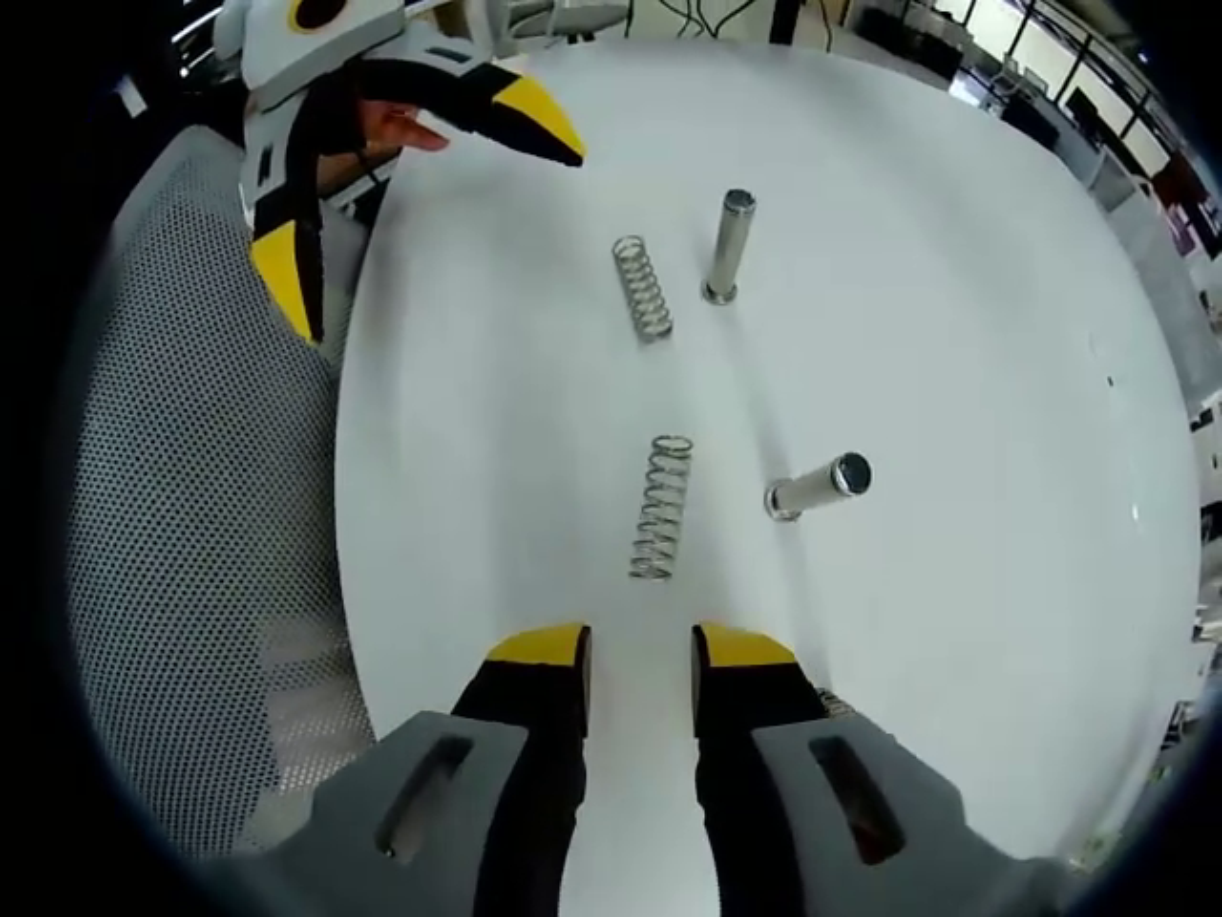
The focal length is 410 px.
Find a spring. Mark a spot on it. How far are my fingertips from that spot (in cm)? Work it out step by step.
Where the fingertips would meet: pixel (638, 637), depth ~ 12.5 cm
Spring: pixel (663, 505), depth ~ 15.0 cm
Ahead = object depth - fingertip depth = 15.0 - 12.5 = 2.5 cm
Right of the fingertips ~ 1.0 cm
Down from the fingertips ~ -4.2 cm
Distance = sqrt(ahead**2 + right**2 + down**2) = sqrt(2.5**2 + 1.0**2 + (-4.2)**2) = 5.0 cm
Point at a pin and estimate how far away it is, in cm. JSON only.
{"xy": [821, 486], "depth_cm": 10.4}
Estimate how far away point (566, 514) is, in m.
0.151
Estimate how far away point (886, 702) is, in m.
0.123
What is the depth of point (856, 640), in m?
0.132
